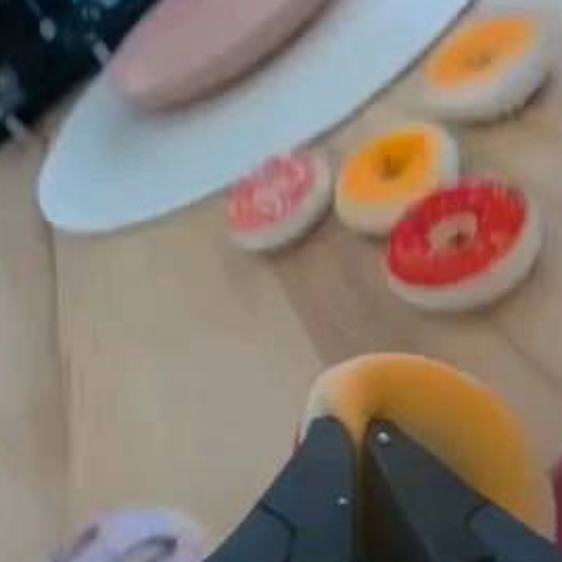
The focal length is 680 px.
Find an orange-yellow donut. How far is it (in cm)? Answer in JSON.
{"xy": [404, 389], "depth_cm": 11.2}
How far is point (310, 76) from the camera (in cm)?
36.6
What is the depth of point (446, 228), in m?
0.214
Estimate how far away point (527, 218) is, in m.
0.199
